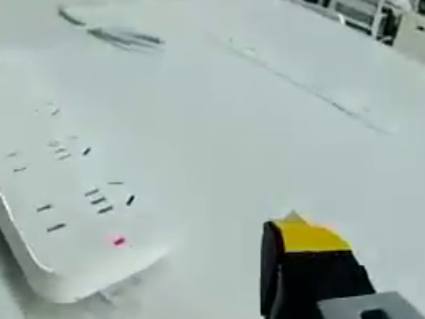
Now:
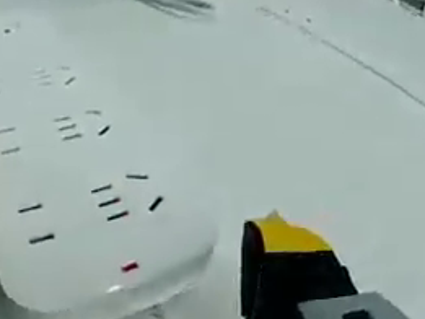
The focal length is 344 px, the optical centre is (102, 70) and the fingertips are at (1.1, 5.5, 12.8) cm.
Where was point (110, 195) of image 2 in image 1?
[98, 196]
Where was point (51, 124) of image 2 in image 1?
[47, 148]
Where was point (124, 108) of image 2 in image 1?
[101, 133]
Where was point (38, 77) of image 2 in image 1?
[29, 110]
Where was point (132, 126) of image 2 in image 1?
[111, 147]
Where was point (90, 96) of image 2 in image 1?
[72, 125]
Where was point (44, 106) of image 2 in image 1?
[38, 134]
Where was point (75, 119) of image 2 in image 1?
[64, 143]
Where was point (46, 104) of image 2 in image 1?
[39, 132]
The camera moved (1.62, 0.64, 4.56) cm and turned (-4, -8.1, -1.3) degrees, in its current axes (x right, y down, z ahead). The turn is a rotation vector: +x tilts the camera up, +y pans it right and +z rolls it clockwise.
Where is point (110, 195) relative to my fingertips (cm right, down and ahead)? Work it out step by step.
Same point in image 1: (98, 196)
Lens distortion: small
Without the rotation = (98, 196) rotated by (4, 8.1, 1.3) degrees = (144, 171)
Disparity in x = 144 - 110 = 34 px
Pixels from centre = 144 - 102 = 42 px
Depth = (focal length * move right - pixels from centre * move ahead) / disparity = (344 * 1.62 - 42 * 4.56) / 34 = (557.28 - 191.52) / 34 = 365.76 / 34 = 10.8 cm
Right of the camera ~ 0.2 cm
Down from the camera ~ 4.1 cm
Offset = (right, down, depth) - fingertips = (0.2, 4.1, 10.8) - (1.1, 5.5, 12.8) = (-0.9, -1.4, -2.0) cm
Is that point where the fingertips would close? maybe
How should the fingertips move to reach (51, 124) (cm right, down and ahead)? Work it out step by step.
Same point in image 1: (47, 148)
Lens distortion: small
Without the rotation = (47, 148) rotated by (4, 8.1, 1.3) degrees = (95, 122)
Disparity in x = 95 - 51 = 44 px
Pixels from centre = 95 - 102 = -7 px
Depth = (focal length * move right - pixels from centre * move ahead) / disparity = (344 * 1.62 - (-7) * 4.56) / 44 = (557.28 - (-31.92)) / 44 = 589.2 / 44 = 13.4 cm
Right of the camera = (x - centre x) * depth / focal length = (51 - 102) * 13.4 / 344 = -2.0 cm
Down from the camera = (y - centre y) * depth / focal length = (124 - 70) * 13.4 / 344 = 2.1 cm
Offset = (right, down, depth) - fingertips = (-2.0, 2.1, 13.4) - (1.1, 5.5, 12.8) = (-3.1, -3.4, 0.6) cm
Is that point where the fingertips would close? no
